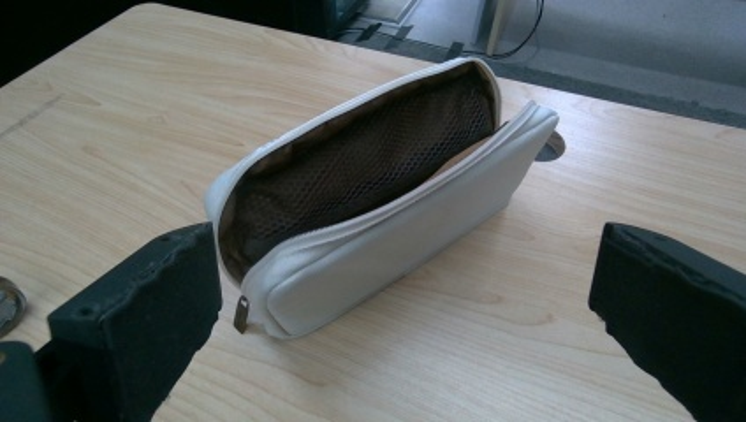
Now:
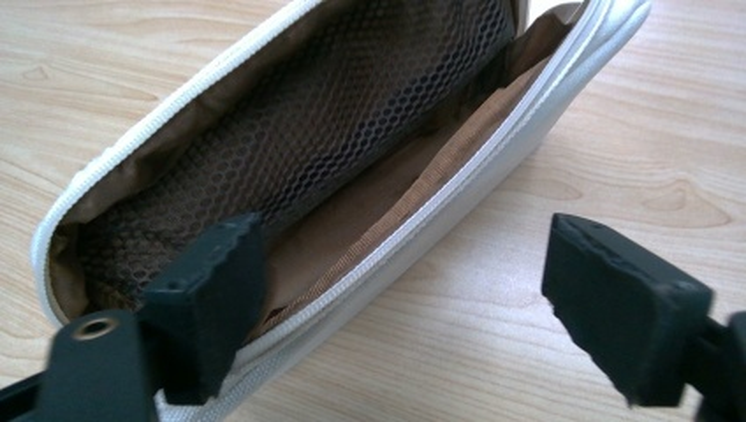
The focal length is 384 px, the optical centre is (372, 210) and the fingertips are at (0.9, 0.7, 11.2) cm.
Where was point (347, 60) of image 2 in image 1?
[393, 125]
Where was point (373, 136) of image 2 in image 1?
[402, 171]
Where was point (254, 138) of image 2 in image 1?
[339, 155]
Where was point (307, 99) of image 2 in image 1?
[369, 140]
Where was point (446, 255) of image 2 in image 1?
[439, 266]
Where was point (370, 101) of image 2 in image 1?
[403, 150]
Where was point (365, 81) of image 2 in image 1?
[401, 139]
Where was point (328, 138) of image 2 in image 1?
[377, 165]
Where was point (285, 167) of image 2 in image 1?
[350, 177]
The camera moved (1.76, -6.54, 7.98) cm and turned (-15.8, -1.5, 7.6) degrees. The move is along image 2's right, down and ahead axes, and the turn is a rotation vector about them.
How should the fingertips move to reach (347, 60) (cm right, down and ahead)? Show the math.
Same point in image 1: (393, 125)
Lens distortion: small
Corrected for the turn = (393, 125) rotated by (15.8, 1.5, -7.6) degrees = (386, 0)
Shift in y = 0 − 60 = -60 px
Pixels from centre = 0 − 210 = -210 px
Depth = (focal length × move down − pixels from centre × move ahead) ÷ shift = (384 × (-6.54) − (-210) × 7.98) ÷ (-60) = (-2511.36 − (-1675.8)) ÷ (-60) = -835.56 ÷ (-60) = 13.9 cm
Right of the camera = (x − centre x) × depth ÷ focal length = (347 − 372) × 13.9 ÷ 384 = -0.9 cm
Down from the camera = (y − centre y) × depth ÷ focal length = (60 − 210) × 13.9 ÷ 384 = -5.4 cm
From the fingertips = (right, down, depth) − fingertips = (-0.9, -5.4, 13.9) − (0.9, 0.7, 11.2) = (-1.8, -6.1, 2.7) cm
If I closed now, would that point be between the fingertips? no
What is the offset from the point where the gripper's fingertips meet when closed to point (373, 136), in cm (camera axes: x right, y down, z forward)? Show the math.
Same point in image 1: (402, 171)
Lens distortion: small
Corrected for the turn = (402, 171) rotated by (15.8, 1.5, -7.6) degrees = (401, 53)
Shift in y = 53 − 136 = -83 px
Pixels from centre = 53 − 210 = -157 px
Depth = (focal length × move down − pixels from centre × move ahead) ÷ shift = (384 × (-6.54) − (-157) × 7.98) ÷ (-83) = (-2511.36 − (-1252.86)) ÷ (-83) = -1258.5 ÷ (-83) = 15.2 cm
Right of the camera = (x − centre x) × depth ÷ focal length = (373 − 372) × 15.2 ÷ 384 = 0.0 cm
Down from the camera = (y − centre y) × depth ÷ focal length = (136 − 210) × 15.2 ÷ 384 = -2.9 cm
From the fingertips = (right, down, depth) − fingertips = (0.0, -2.9, 15.2) − (0.9, 0.7, 11.2) = (-0.9, -3.6, 4.0) cm
If I closed now, would that point be between the fingertips? no
